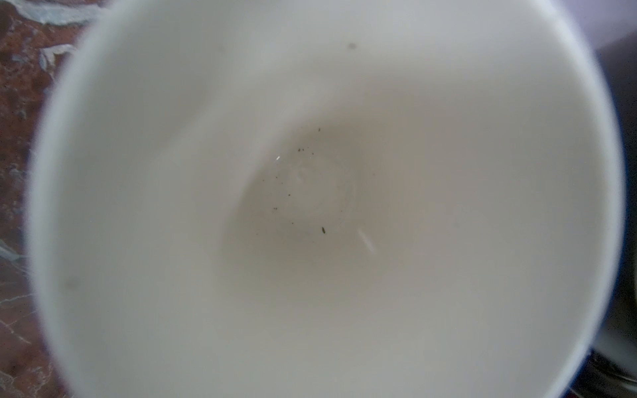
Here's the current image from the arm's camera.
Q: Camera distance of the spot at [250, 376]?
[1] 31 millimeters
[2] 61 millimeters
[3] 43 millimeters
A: [2]
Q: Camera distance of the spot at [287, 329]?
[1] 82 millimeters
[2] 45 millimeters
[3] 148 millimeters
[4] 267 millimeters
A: [1]
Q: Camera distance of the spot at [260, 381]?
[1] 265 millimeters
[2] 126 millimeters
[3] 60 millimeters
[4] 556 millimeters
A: [3]
